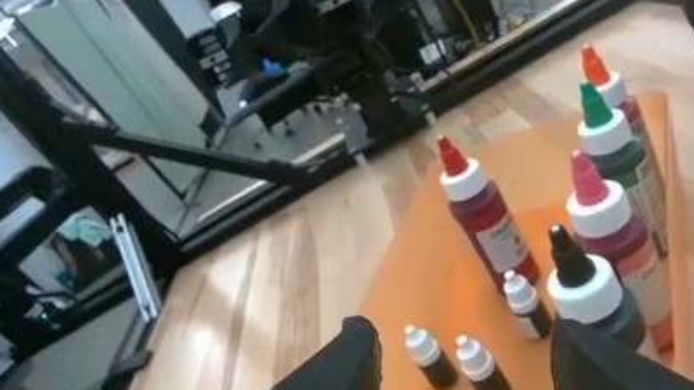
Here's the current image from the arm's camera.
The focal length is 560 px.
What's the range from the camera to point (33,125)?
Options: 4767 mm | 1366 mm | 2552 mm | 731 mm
731 mm

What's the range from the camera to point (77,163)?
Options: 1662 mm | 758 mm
758 mm

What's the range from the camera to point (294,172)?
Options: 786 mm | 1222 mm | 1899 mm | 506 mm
786 mm

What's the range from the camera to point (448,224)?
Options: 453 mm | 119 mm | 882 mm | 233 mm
453 mm

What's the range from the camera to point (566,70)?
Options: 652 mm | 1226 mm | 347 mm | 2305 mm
652 mm

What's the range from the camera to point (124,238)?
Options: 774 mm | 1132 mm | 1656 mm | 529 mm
774 mm

